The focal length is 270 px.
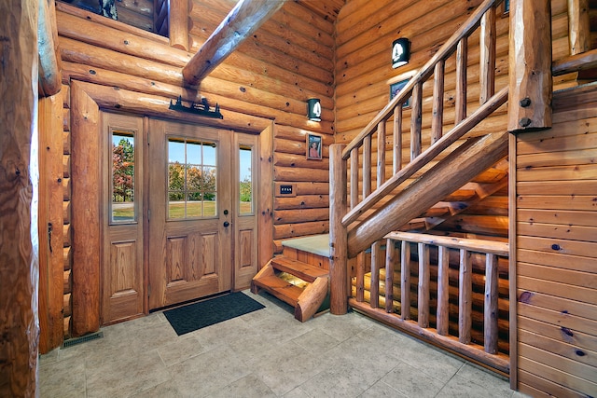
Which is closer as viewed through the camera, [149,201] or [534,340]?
[534,340]

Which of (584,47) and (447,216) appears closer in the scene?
(584,47)

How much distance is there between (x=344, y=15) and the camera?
4645 mm

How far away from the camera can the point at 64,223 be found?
2420 mm

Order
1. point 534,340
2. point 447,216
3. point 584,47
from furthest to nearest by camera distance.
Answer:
point 447,216 > point 584,47 > point 534,340

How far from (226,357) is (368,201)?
1868 millimetres

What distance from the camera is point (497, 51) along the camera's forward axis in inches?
117

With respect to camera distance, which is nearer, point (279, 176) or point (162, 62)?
point (162, 62)

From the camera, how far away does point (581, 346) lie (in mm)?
1573

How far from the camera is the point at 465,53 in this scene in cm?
206

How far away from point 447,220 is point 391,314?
1671mm

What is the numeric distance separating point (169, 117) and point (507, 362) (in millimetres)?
3765

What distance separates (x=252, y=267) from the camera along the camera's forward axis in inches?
149

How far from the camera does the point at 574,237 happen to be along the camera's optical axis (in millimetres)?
1603

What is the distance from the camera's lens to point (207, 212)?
3.44m

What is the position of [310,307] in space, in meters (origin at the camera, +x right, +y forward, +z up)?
(0.12, 2.85, -1.14)

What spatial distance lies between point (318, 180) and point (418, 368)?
3021 millimetres

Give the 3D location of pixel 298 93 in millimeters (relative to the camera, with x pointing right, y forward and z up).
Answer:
(7, 4273, 1667)

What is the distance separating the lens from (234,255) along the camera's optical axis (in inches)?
142

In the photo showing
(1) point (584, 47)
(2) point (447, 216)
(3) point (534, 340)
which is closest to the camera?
(3) point (534, 340)

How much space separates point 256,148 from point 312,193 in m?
1.24

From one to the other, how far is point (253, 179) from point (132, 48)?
77.2 inches

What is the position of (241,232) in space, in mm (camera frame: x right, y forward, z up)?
(-785, 3699, -460)
